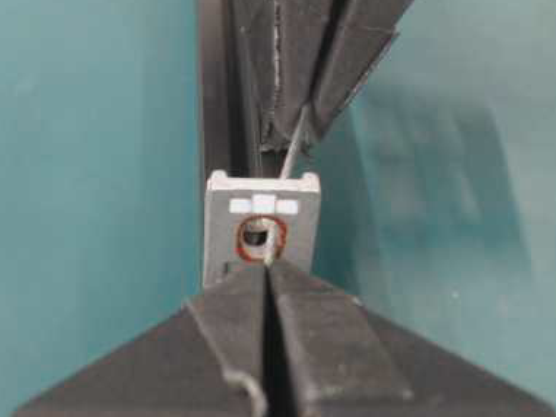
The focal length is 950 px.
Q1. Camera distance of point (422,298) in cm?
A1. 22.8 centimetres.

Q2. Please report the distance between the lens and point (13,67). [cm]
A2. 27.1 centimetres.

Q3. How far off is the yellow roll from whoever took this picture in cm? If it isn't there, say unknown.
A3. unknown

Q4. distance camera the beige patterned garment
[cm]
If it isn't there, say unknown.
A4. unknown

